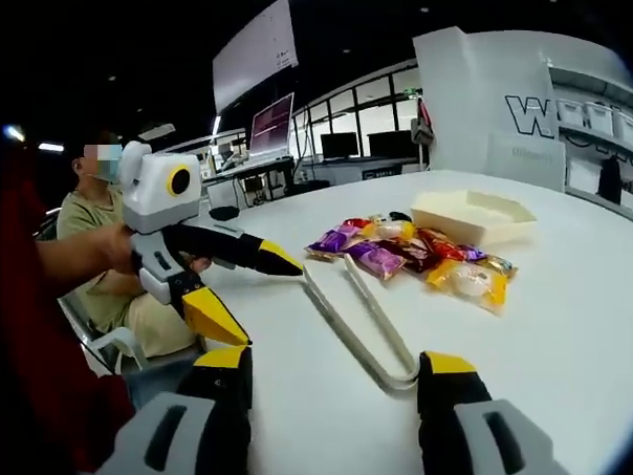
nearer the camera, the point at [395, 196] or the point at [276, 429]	point at [276, 429]
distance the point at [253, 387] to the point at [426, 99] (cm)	304
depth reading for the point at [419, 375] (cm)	8
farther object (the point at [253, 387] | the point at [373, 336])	point at [373, 336]
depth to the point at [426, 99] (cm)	211
